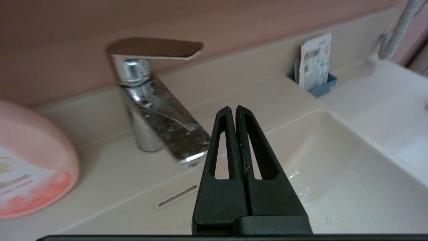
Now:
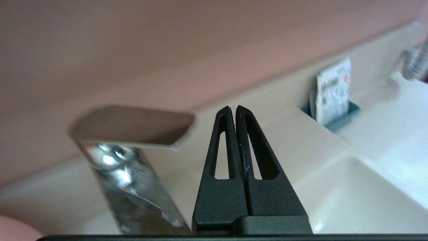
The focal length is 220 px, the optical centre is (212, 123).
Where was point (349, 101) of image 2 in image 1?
[328, 73]
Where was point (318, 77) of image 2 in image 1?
[302, 46]
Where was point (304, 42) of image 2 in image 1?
[291, 13]
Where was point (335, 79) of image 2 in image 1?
[317, 51]
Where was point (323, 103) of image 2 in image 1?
[306, 71]
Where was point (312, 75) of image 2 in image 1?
[297, 45]
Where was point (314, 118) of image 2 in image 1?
[297, 83]
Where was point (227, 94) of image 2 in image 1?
[223, 51]
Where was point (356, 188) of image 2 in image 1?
[326, 138]
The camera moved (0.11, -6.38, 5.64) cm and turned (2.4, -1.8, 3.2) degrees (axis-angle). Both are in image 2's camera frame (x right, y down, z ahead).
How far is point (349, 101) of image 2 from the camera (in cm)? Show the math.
In image 1: (328, 73)
Lens distortion: small
Without the rotation = (328, 73) rotated by (-2.4, 1.8, -3.2) degrees = (333, 75)
Parallax in y = 75 − 101 = -26 px
Pixels from centre = 75 − 123 = -48 px
Depth = (focal length × move down − pixels from centre × move ahead) / parallax = (220 × (-6.38) − (-48) × 5.64) / (-26) = (-1403.6 − (-270.72)) / (-26) = -1132.88 / (-26) = 43.6 cm
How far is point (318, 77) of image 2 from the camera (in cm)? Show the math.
In image 1: (302, 46)
Lens distortion: small
Without the rotation = (302, 46) rotated by (-2.4, 1.8, -3.2) degrees = (305, 50)
Parallax in y = 50 − 77 = -27 px
Pixels from centre = 50 − 123 = -73 px
Depth = (focal length × move down − pixels from centre × move ahead) / parallax = (220 × (-6.38) − (-73) × 5.64) / (-27) = (-1403.6 − (-411.72)) / (-27) = -991.88 / (-27) = 36.7 cm
